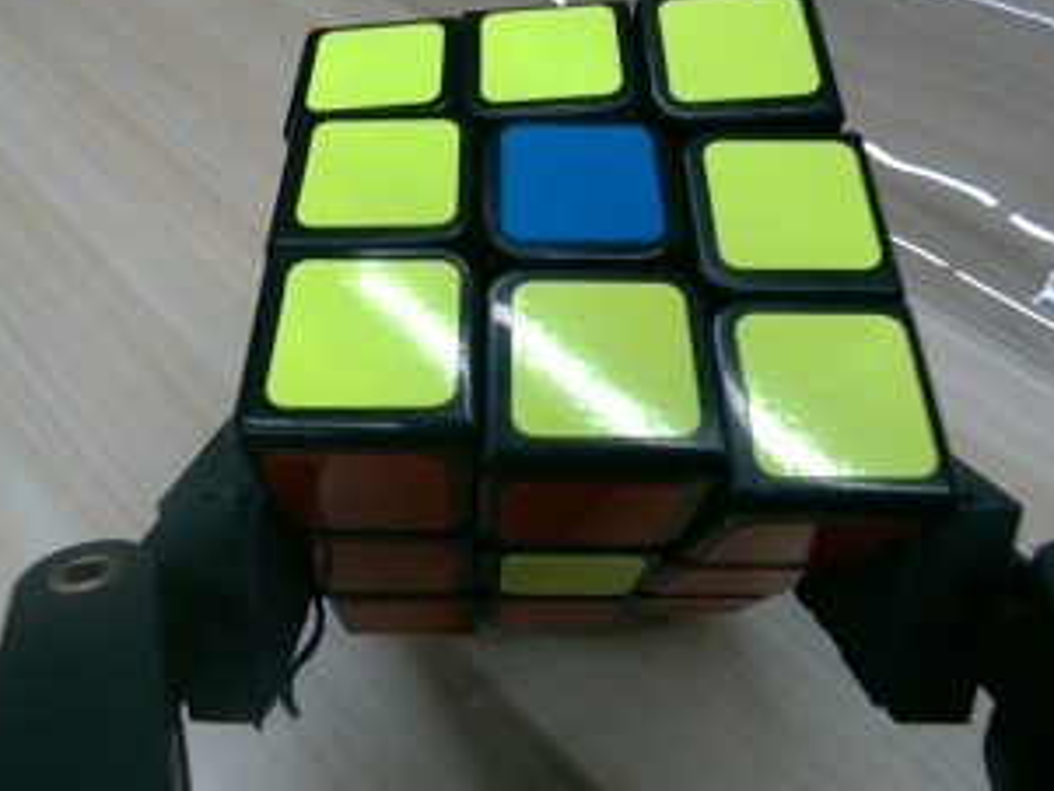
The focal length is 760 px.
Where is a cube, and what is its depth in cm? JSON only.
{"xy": [355, 418], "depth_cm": 5.9}
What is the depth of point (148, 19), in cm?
20.4
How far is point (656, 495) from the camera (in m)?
0.06
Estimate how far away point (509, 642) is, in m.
0.12
